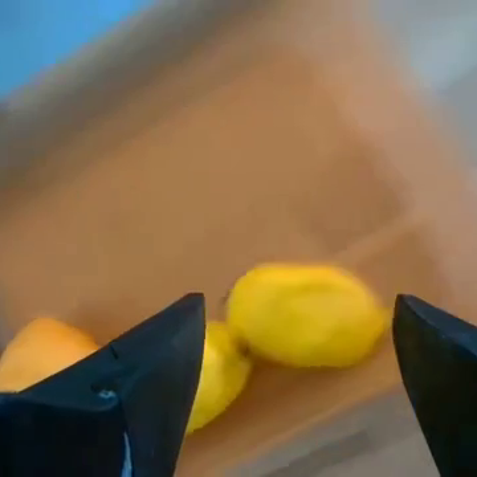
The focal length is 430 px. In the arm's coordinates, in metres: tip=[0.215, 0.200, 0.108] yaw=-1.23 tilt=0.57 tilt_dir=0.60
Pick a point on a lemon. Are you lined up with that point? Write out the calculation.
Lemon: at (306, 316)
Spot straight below the gripper: (304, 322)
Offset right in the image ≈ 0.001 m
Offset up in the image ≈ 0.003 m
Image right, in the arm's axes = (cos(yaw), sin(yaw)) = (cos(-1.23), sin(-1.23)) = (0.334, -0.942)
Image up, in the arm's axes = (-sin(yaw), cos(yaw)) = (0.942, 0.334)
Move = offset right × image right + offset up × image up = 0.001 × (0.334, -0.942) + 0.003 × (0.942, 0.334) = (0.003, 0.000) m
Goal = tip + move = (0.215, 0.200) + (0.003, 0.000) = (0.218, 0.200) m
Distance to move = √(0.003² + 0.000²) = 0.003 m
Lined up (within 0.02 m)? 0.003 < 0.02, so yes
